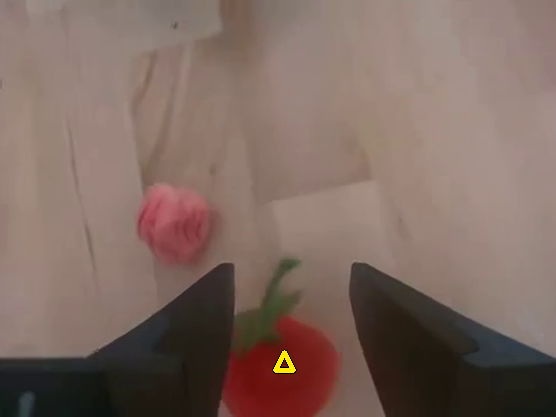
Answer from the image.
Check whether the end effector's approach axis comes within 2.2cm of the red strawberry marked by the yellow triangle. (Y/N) N
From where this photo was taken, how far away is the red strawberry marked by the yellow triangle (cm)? 12.5cm
